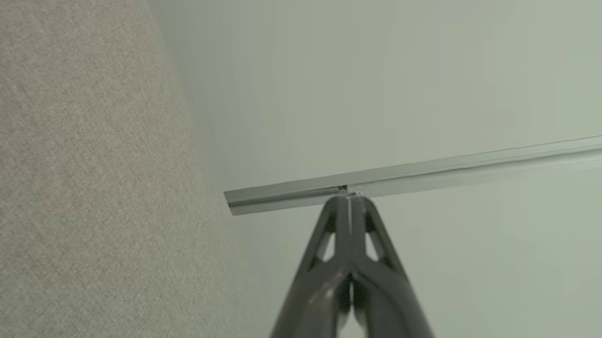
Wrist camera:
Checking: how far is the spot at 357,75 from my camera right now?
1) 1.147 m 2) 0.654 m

2

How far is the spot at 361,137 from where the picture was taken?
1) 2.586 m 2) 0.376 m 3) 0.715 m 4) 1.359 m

3

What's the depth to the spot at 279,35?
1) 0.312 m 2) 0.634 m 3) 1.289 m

2

